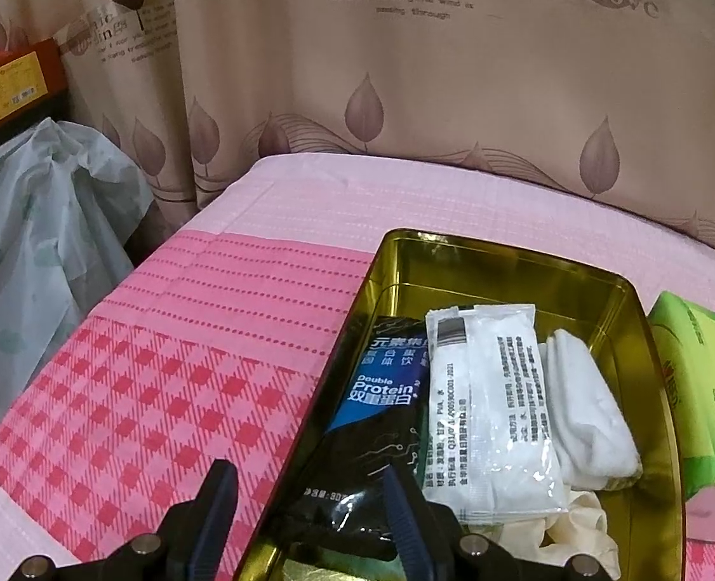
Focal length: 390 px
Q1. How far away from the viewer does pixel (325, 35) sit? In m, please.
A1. 0.405 m

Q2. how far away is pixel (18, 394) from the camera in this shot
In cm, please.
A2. 47.6 cm

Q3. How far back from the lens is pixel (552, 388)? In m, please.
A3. 0.164 m

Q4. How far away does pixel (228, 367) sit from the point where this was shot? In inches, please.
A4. 9.1 in

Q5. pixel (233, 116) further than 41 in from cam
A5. nope

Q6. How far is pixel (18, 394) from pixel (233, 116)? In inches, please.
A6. 23.3 in

